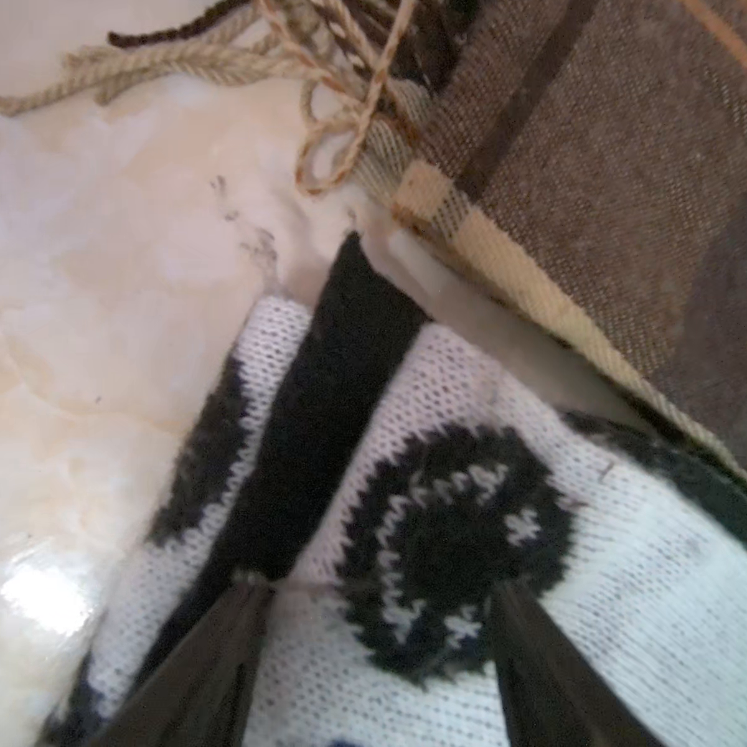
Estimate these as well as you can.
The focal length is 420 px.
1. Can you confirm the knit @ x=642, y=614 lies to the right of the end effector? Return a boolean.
true
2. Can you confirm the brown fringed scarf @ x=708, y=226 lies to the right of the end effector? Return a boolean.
true
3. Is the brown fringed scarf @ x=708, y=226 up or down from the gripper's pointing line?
up
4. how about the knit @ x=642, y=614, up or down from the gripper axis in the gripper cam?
down
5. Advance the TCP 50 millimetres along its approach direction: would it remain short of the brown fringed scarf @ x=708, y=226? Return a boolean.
true
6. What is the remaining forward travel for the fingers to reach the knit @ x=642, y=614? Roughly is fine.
approximately 13 millimetres
